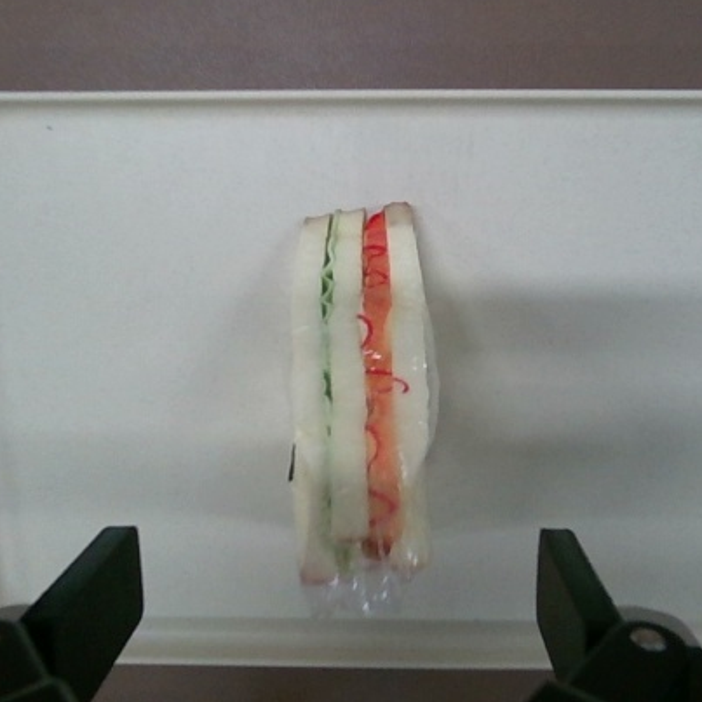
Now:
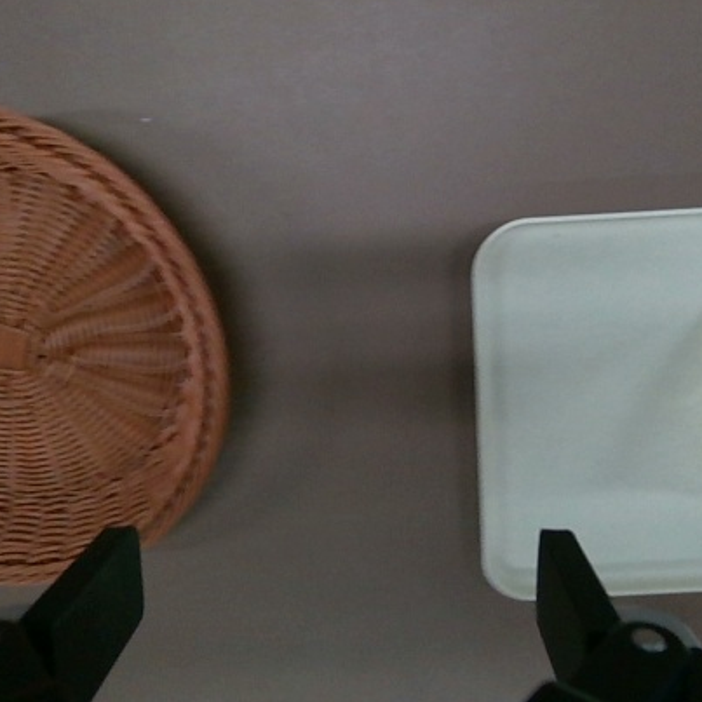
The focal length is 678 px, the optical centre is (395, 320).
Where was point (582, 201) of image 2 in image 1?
[83, 75]
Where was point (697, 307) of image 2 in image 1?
[262, 246]
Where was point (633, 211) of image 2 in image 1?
[157, 95]
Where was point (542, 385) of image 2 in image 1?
[50, 350]
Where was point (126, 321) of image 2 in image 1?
out of view
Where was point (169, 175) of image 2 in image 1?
out of view
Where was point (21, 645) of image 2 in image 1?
on the gripper
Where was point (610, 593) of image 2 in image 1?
[173, 660]
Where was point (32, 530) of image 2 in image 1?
out of view
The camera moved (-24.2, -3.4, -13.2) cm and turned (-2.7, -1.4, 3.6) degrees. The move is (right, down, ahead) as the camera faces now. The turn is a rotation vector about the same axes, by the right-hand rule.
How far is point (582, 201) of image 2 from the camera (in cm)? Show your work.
In image 1: (83, 75)
Lens distortion: small
With the camera's turn undone = (83, 75) rotated by (2.7, 1.4, -3.6) degrees = (82, 61)
Parallax in x = 82 - 582 = -500 px
Pixels from centre = 82 - 395 = -313 px
Depth = (focal length * move right - pixels from centre * move ahead) / parallax = (678 * (-24.2) - (-313) * (-13.2)) / (-500) = (-16407.6 - 4131.6) / (-500) = -20539.2 / (-500) = 41.1 cm
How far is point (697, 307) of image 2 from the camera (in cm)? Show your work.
In image 1: (262, 246)
Lens distortion: small
With the camera's turn undone = (262, 246) rotated by (2.7, 1.4, -3.6) degrees = (273, 222)
Parallax in x = 273 - 697 = -424 px
Pixels from centre = 273 - 395 = -122 px
Depth = (focal length * move right - pixels from centre * move ahead) / parallax = (678 * (-24.2) - (-122) * (-13.2)) / (-424) = (-16407.6 - 1610.4) / (-424) = -18018 / (-424) = 42.5 cm
